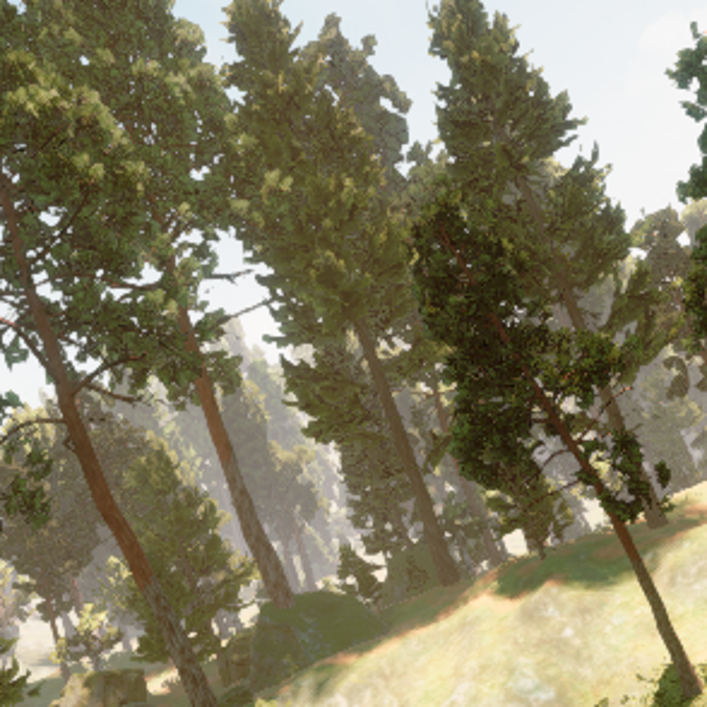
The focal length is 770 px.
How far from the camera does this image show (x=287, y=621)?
52915mm

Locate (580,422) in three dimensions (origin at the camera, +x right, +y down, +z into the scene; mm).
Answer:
(16201, 4901, 53827)

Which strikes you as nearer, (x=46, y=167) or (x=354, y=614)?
(x=46, y=167)

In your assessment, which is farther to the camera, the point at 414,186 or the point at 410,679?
the point at 414,186

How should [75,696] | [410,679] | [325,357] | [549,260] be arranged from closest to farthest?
[410,679] → [549,260] → [75,696] → [325,357]

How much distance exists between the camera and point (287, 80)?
200 ft

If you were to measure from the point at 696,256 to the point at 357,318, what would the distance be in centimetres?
3024

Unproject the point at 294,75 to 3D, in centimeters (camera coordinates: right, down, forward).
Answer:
(-442, -2133, 6065)

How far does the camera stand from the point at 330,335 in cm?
5974

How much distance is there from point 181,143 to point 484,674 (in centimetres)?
4135

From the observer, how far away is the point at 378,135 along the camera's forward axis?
7365 centimetres

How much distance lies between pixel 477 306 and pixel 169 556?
4056cm

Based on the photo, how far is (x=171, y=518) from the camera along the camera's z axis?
61830mm

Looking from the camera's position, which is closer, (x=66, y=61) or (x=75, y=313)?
(x=75, y=313)

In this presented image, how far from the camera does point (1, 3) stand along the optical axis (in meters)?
42.3

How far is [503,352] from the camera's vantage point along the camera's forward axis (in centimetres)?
3158

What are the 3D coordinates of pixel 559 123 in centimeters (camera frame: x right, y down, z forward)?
(1428, -1577, 5336)

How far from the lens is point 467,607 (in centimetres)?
4635

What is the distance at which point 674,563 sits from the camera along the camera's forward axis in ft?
133

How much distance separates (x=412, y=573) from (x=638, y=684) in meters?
28.2

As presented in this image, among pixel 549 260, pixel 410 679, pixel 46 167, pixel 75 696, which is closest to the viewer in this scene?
pixel 46 167

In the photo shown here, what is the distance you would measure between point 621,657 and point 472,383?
16609 mm

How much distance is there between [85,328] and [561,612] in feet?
102
